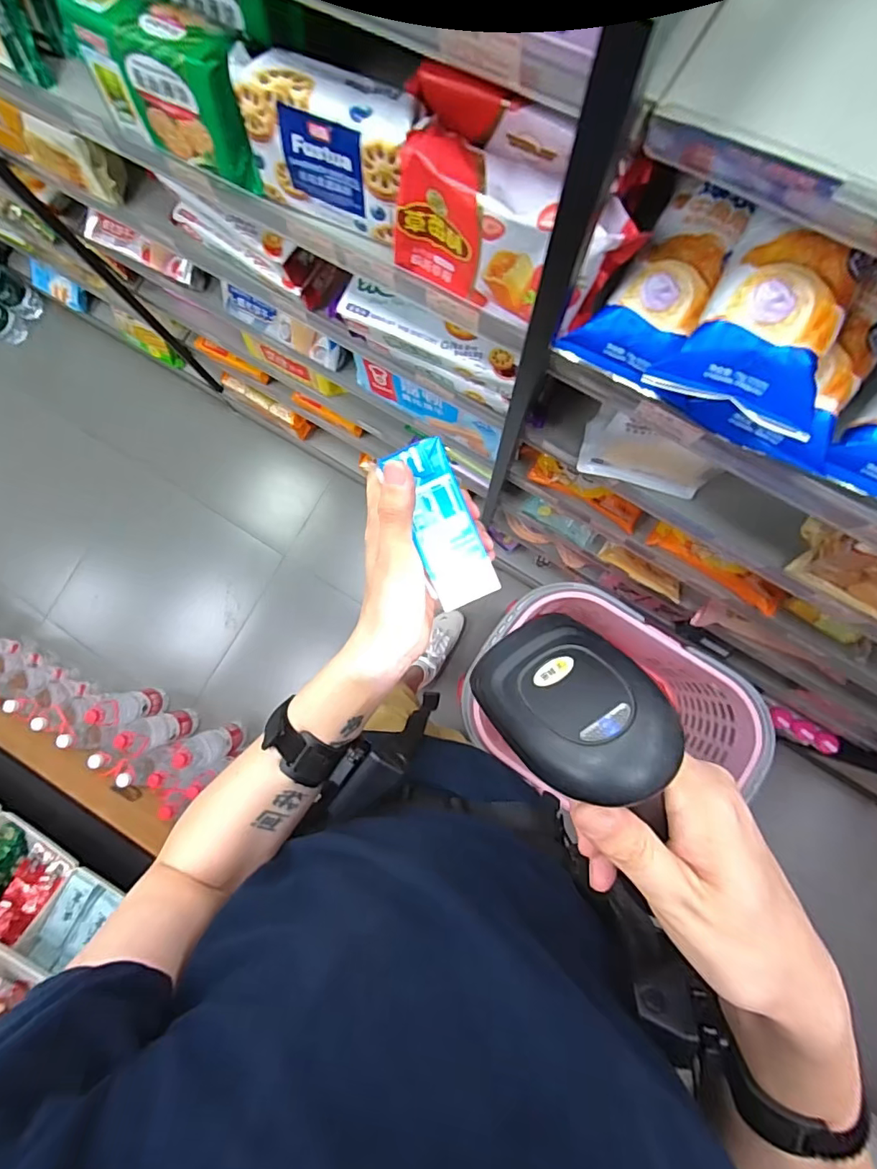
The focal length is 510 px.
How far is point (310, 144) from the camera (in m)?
0.40
